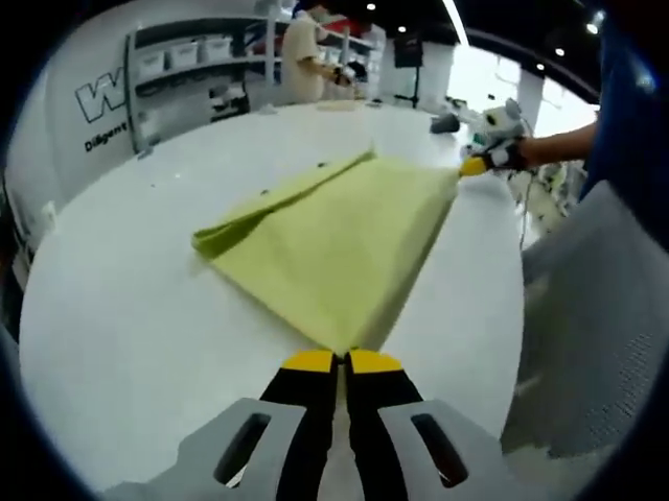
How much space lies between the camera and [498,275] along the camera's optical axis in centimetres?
19.7

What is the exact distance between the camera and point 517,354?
5.08 inches

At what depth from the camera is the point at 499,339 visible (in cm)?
14.2

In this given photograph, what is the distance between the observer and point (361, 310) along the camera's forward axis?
155 millimetres

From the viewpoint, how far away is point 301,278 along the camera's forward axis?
174 mm

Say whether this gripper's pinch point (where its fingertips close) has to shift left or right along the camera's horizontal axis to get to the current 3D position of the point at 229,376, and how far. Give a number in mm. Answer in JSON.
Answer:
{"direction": "left", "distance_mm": 70}

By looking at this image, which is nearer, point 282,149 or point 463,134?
point 282,149

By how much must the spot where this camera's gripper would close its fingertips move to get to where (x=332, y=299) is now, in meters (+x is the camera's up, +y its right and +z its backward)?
(0.015, -0.002, -0.036)

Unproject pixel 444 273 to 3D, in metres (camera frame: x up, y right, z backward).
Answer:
(-0.022, 0.100, -0.196)

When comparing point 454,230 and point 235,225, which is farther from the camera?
point 454,230

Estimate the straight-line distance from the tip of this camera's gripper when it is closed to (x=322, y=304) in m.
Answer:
0.036

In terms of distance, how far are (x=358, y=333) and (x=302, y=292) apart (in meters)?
0.052

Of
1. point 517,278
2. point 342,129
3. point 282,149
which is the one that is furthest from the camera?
point 342,129

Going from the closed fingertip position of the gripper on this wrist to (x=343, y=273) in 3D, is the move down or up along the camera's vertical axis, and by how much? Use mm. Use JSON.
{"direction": "up", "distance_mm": 32}

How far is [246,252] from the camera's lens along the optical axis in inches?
7.79

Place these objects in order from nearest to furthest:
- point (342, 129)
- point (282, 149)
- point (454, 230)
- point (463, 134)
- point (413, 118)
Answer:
point (454, 230) < point (282, 149) < point (342, 129) < point (463, 134) < point (413, 118)

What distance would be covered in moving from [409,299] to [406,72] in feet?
16.760

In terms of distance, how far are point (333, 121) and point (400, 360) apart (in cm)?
78.7

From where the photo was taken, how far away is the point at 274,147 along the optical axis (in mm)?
446

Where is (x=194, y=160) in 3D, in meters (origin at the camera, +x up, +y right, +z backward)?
(0.214, -0.340, -0.412)

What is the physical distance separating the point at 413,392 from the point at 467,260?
188 millimetres

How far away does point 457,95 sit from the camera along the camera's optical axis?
3412 millimetres

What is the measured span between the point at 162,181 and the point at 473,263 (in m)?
0.551

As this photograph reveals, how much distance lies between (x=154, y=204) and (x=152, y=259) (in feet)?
0.522

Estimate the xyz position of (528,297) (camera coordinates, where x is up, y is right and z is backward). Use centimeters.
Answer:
(-5.3, 21.2, -17.9)

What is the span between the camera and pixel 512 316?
158 millimetres

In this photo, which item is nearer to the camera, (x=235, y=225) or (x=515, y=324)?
(x=515, y=324)
